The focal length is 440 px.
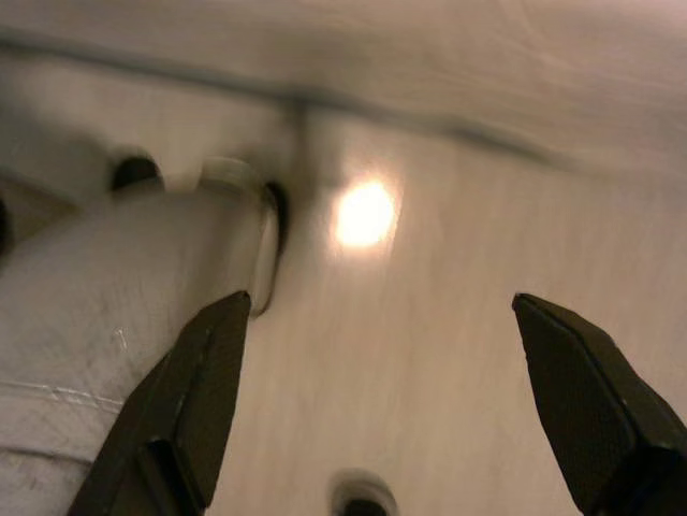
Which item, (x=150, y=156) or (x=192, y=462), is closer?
(x=192, y=462)

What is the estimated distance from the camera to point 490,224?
0.609 metres

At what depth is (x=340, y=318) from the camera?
65.9 cm

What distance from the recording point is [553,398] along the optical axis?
9.1cm

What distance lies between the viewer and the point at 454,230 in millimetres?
616

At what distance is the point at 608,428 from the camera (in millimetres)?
72

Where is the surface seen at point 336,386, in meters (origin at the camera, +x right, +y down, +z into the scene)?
(-0.011, 0.211, 0.686)

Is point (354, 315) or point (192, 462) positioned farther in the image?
point (354, 315)

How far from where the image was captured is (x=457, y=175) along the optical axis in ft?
1.980

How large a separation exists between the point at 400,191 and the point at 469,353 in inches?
10.59

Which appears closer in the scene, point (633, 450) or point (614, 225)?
point (633, 450)

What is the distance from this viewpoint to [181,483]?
0.072 meters

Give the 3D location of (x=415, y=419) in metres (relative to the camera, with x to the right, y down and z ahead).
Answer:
(0.117, 0.269, 0.699)

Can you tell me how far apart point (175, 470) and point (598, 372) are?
2.90 inches

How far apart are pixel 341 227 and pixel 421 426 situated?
34.8cm

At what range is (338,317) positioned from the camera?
2.160ft

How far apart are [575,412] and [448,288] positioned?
566 millimetres

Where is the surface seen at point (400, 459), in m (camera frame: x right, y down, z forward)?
(0.094, 0.337, 0.708)

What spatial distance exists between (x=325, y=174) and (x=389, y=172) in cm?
8.8

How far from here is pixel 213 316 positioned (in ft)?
0.305

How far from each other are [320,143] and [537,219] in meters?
0.317
